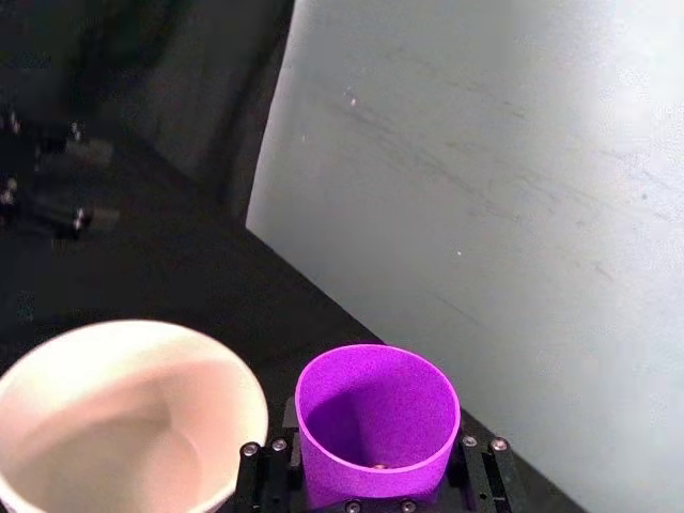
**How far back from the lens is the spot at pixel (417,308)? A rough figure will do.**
0.79 meters

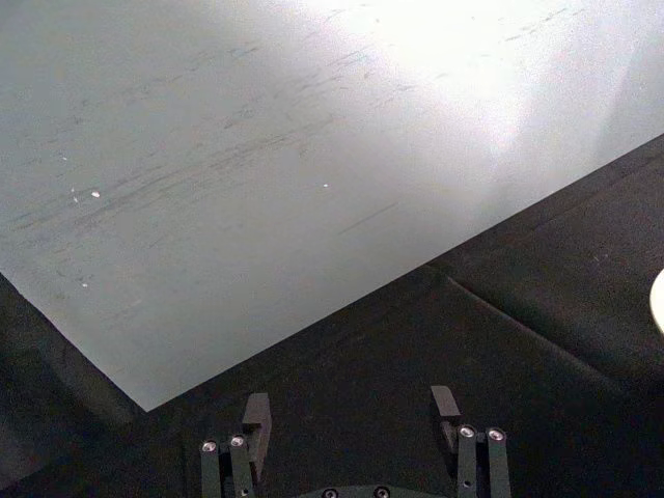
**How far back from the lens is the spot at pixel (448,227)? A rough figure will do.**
0.81 meters

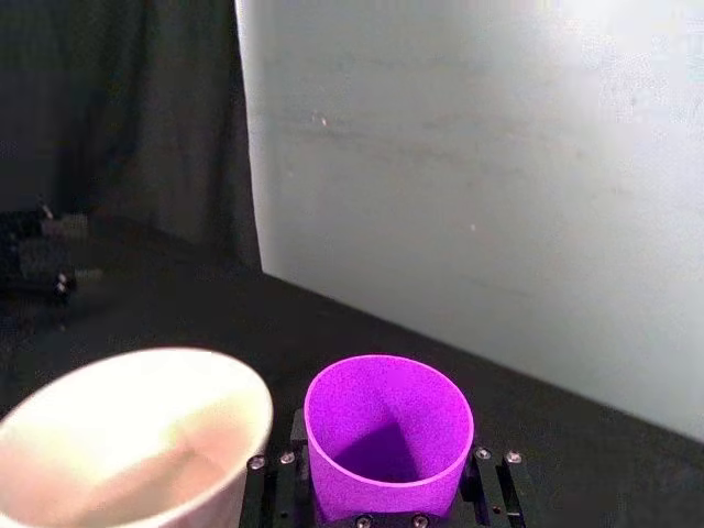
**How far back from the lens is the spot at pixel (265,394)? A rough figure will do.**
0.25 meters

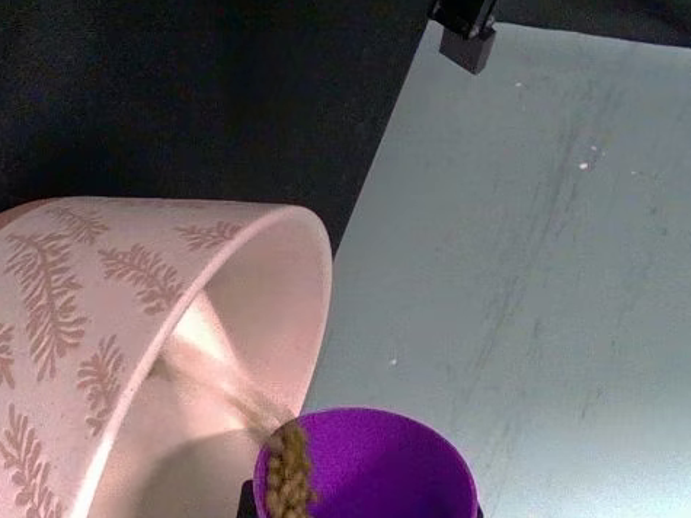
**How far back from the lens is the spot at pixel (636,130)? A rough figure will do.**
0.76 meters

